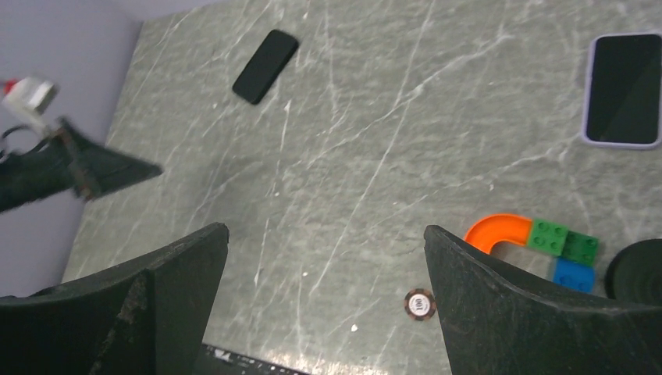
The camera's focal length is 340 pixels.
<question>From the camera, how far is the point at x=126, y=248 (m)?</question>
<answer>0.678 m</answer>
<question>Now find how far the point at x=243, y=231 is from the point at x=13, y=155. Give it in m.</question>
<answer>0.309 m</answer>
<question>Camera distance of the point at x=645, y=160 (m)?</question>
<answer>0.387 m</answer>
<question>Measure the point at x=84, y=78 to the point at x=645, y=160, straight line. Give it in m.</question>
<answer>1.066 m</answer>
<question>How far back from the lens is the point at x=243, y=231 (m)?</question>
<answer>0.577 m</answer>
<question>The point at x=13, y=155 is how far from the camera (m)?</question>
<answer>0.399 m</answer>
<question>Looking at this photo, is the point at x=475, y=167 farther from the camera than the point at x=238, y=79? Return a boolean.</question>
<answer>false</answer>
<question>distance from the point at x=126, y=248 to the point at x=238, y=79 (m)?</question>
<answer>0.409 m</answer>
